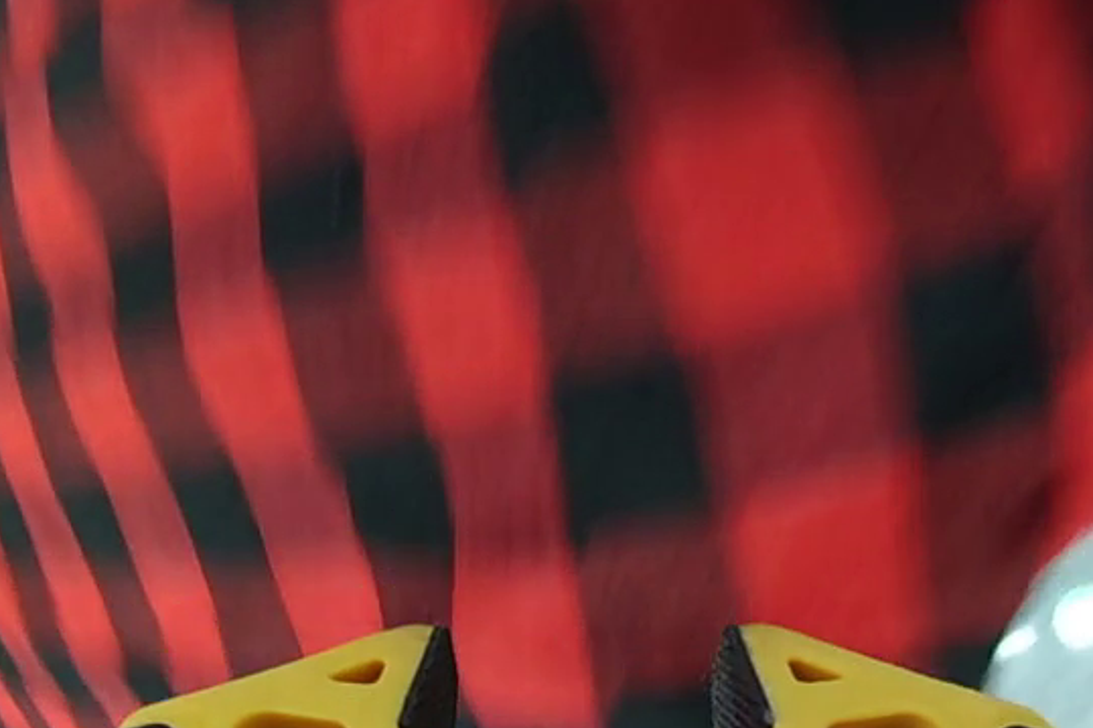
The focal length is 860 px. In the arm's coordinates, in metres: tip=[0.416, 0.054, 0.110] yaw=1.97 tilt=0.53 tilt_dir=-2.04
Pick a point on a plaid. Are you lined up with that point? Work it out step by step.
Plaid: at (558, 142)
Where the gripper would land: (753, 428)
Error right in the image ≈ -0.044 m
Error up in the image ≈ 0.062 m
Image right, in the arm's axes = (cos(yaw), sin(yaw)) = (cos(1.97), sin(1.97)) = (-0.389, 0.921)
Image up, in the arm's axes = (-sin(yaw), cos(yaw)) = (-0.921, -0.389)
Move = error right × image right + error up × image up = -0.044 × (-0.389, 0.921) + 0.062 × (-0.921, -0.389) = (-0.040, -0.065) m
Target = tip + move = (0.416, 0.054) + (-0.040, -0.065) = (0.376, -0.011) m
Distance to move = √((-0.040)² + (-0.065)²) = 0.076 m
Lined up (within 0.02 m)? 0.076 ≥ 0.02, so no
